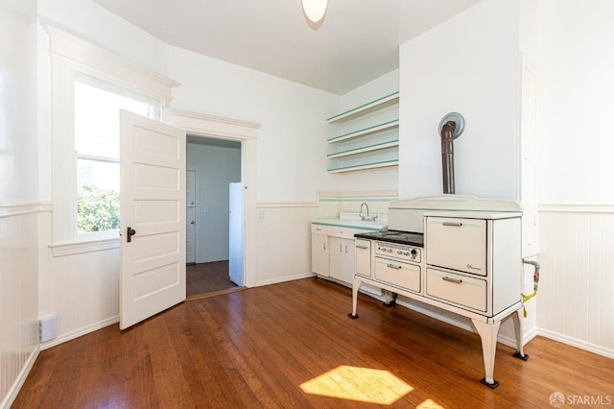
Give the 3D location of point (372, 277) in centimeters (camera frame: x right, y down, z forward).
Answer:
(65, 72, 267)

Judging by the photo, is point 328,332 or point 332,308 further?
point 332,308

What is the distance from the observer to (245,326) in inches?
106

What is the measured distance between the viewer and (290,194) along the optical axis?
425cm

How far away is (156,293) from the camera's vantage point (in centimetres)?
295

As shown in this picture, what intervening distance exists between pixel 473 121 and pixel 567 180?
925 mm

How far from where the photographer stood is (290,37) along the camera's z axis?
10.2 feet

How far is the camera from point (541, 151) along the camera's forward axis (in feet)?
8.21

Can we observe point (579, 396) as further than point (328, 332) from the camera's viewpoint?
No

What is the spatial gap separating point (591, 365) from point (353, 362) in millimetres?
1788

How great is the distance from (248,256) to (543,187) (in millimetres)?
3413

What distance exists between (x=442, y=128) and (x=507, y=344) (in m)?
2.03

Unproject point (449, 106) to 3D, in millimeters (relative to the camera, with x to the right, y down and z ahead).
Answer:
(1455, -1004, 2773)

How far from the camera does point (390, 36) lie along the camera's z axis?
3.08m

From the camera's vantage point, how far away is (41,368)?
2.01 meters

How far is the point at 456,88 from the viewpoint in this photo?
271 cm

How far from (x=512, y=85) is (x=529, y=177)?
80 centimetres

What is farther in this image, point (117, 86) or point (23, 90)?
point (117, 86)

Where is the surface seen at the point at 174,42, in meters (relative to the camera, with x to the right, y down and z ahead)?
(-1.58, -1.93, 3.24)

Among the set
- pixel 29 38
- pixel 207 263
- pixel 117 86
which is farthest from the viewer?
pixel 207 263

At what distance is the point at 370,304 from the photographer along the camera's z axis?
10.7 ft

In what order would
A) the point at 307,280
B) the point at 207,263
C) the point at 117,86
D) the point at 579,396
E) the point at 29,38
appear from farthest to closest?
the point at 207,263
the point at 307,280
the point at 117,86
the point at 29,38
the point at 579,396

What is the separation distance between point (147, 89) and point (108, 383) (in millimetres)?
2764
